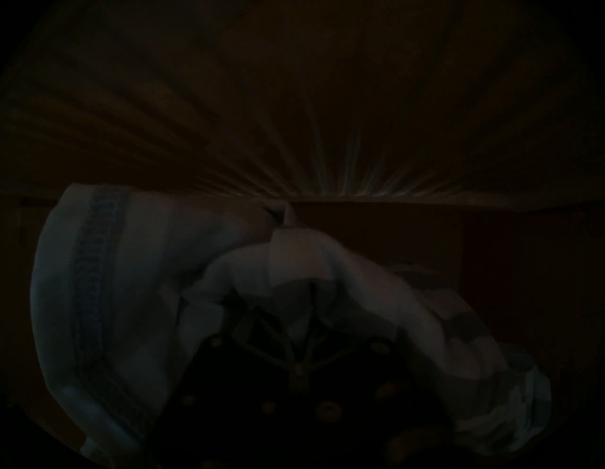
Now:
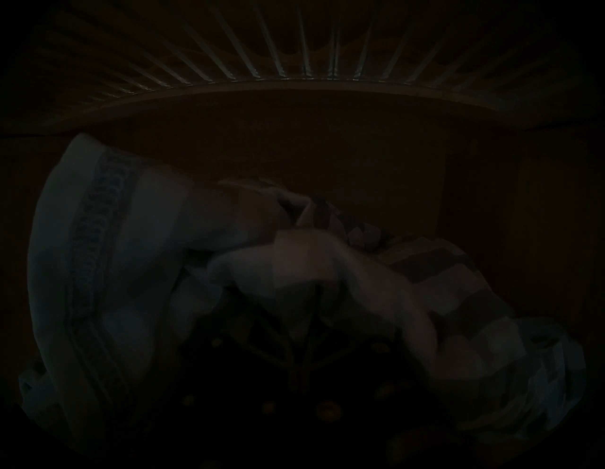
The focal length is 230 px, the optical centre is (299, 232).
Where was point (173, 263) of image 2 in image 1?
moved
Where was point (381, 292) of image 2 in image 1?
moved
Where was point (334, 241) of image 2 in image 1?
moved
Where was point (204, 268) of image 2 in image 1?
moved
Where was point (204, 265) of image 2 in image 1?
moved
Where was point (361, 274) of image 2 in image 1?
moved
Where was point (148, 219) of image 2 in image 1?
moved
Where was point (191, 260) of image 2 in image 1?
moved
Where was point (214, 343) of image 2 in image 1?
on the gripper
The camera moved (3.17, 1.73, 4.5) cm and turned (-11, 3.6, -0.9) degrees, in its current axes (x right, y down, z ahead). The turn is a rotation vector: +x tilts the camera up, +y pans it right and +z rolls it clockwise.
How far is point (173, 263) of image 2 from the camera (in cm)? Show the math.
Match in image 1: it moved, so can't triangulate
Estimated depth ≈ 8.0 cm
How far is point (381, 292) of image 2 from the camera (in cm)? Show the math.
Match in image 1: it moved, so can't triangulate
Estimated depth ≈ 7.5 cm
